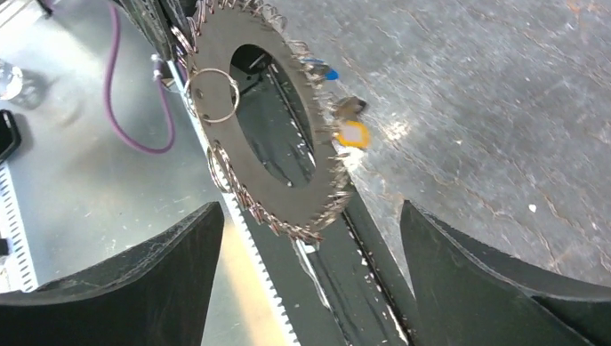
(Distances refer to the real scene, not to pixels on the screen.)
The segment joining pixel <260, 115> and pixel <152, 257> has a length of 417 mm.
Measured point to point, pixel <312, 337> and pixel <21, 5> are 759 mm apart.
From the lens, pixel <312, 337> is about 434 mm away.
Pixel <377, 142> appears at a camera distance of 443 mm.
